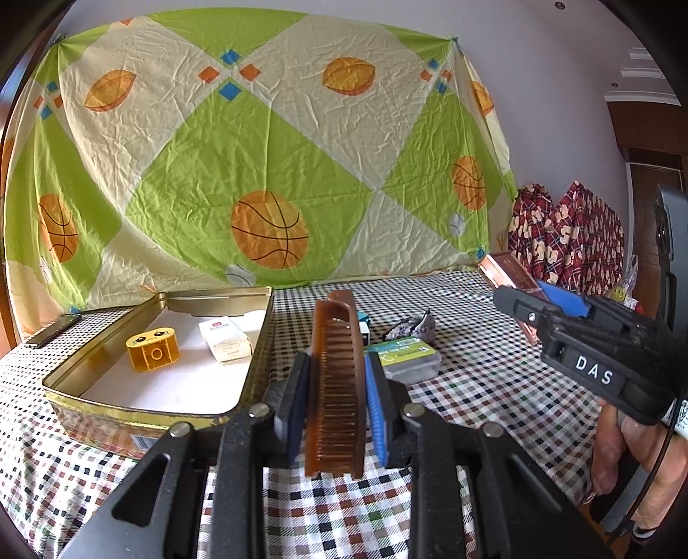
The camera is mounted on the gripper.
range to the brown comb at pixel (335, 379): 113 millimetres
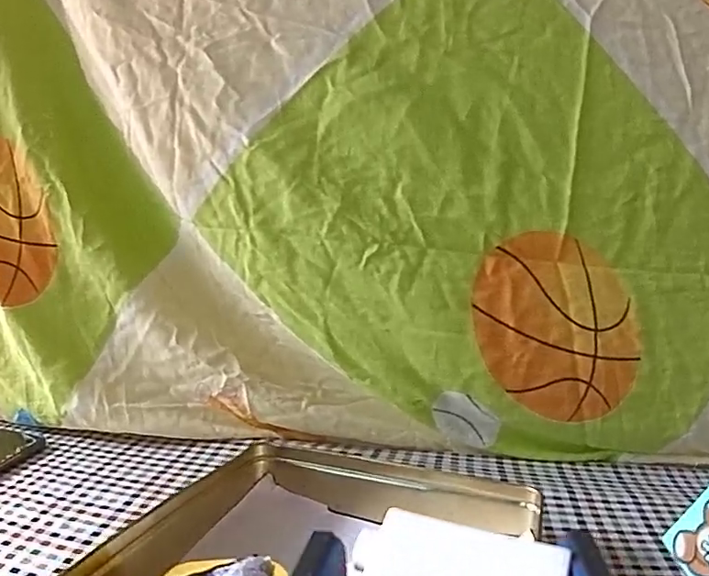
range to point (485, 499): 321 millimetres
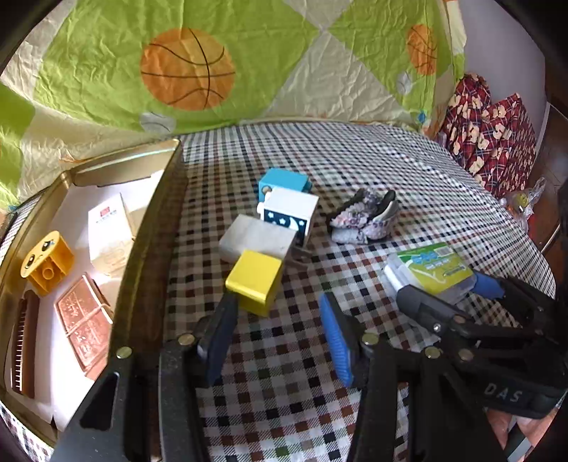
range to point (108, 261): 125 millimetres
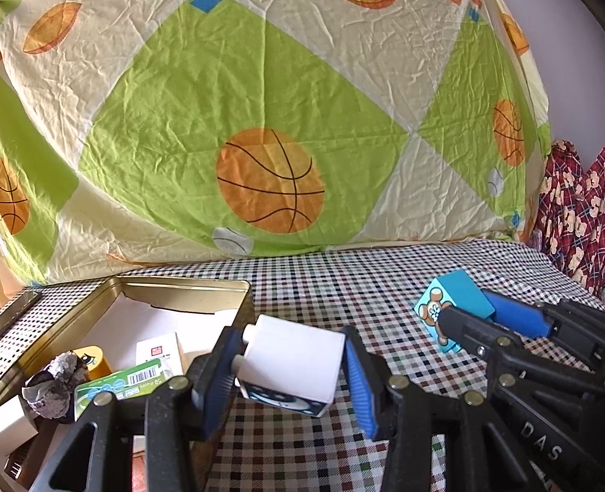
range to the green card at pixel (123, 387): 116 millimetres
